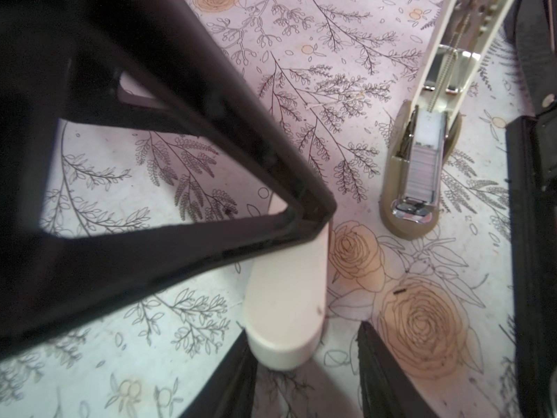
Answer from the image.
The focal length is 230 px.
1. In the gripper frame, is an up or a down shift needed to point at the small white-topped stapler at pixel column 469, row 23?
up
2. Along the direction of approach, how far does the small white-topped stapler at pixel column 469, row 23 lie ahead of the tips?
around 2.3 in
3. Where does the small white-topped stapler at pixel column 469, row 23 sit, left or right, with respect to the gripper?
right
